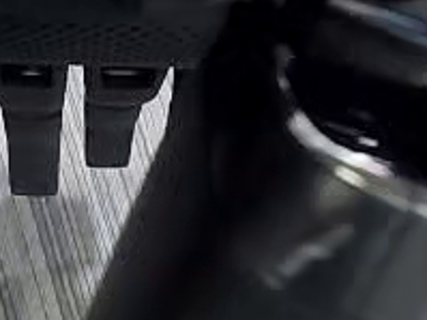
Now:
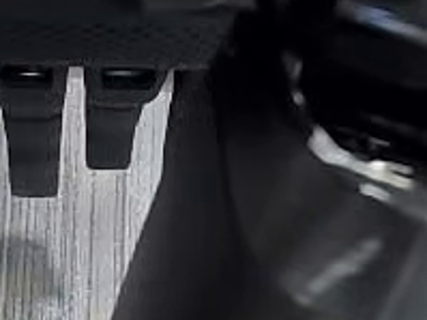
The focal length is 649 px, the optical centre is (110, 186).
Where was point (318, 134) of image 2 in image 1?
moved
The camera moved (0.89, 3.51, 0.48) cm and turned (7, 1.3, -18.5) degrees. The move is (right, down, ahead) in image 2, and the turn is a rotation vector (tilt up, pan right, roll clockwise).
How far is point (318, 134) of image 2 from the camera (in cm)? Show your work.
In image 1: it moved, so can't triangulate
Estimated depth: about 6.3 cm
